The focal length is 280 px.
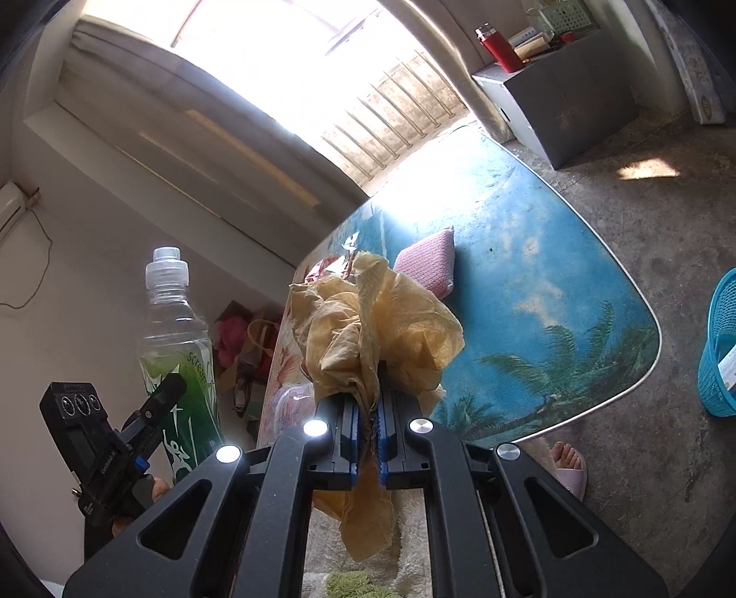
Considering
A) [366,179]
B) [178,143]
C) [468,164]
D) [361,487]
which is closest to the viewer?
[361,487]

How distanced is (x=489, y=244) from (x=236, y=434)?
5.308 ft

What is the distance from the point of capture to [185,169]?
1.128 meters

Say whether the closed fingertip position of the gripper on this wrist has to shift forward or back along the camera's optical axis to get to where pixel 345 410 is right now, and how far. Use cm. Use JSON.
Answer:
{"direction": "back", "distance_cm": 4.3}

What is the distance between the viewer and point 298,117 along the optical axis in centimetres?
187.7

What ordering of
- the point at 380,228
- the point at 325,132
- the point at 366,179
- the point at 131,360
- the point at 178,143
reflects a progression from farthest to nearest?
the point at 366,179
the point at 325,132
the point at 131,360
the point at 178,143
the point at 380,228

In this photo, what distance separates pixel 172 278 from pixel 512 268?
311 millimetres

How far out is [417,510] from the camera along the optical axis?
0.206 m

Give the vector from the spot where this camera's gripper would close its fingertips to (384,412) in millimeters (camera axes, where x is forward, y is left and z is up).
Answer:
(-47, -5, 4)

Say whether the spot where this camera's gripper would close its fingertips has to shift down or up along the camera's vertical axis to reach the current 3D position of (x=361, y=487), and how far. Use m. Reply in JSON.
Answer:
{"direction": "down", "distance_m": 0.034}

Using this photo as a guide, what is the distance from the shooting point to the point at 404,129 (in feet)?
6.326

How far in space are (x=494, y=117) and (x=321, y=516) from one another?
4.890 ft

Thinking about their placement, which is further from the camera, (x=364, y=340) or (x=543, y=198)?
(x=543, y=198)

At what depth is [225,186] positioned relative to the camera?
4.079 ft

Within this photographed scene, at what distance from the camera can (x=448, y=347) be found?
0.347 feet

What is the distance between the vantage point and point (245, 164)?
115.7 centimetres

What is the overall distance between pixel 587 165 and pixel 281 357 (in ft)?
3.797

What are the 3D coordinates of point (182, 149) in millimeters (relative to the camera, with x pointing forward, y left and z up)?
(1052, 924, 785)

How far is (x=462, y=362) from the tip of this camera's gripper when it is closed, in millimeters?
148

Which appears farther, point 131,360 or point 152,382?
point 131,360

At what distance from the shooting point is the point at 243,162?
3.768 ft

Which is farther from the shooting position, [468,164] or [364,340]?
[468,164]

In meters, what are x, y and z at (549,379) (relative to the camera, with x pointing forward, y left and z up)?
(0.176, -0.140, -0.057)

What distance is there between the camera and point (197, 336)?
0.193 metres

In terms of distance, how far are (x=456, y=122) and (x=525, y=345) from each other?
206.8 cm

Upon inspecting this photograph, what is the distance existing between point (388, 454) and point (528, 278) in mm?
230

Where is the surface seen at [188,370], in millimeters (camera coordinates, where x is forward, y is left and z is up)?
(180, 134, -50)
